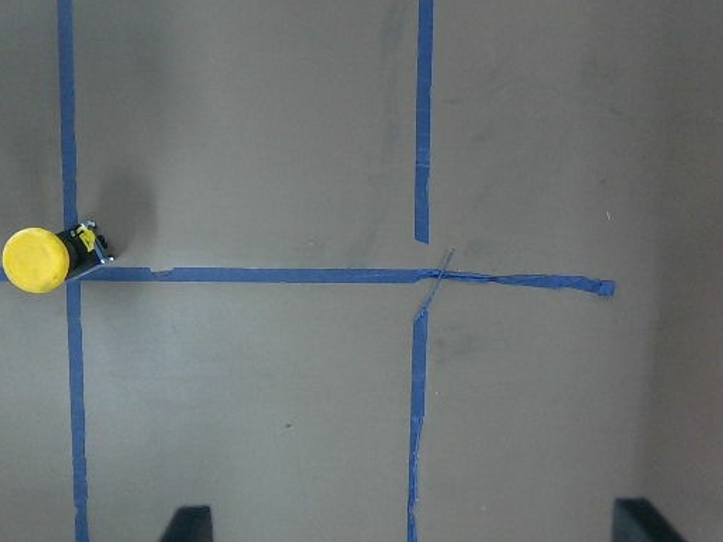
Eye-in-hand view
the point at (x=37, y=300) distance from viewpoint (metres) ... 0.458
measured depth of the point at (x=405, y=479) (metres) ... 0.475
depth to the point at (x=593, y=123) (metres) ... 0.446
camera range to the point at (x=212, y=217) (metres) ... 0.452
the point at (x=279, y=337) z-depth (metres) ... 0.462
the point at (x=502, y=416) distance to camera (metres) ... 0.470
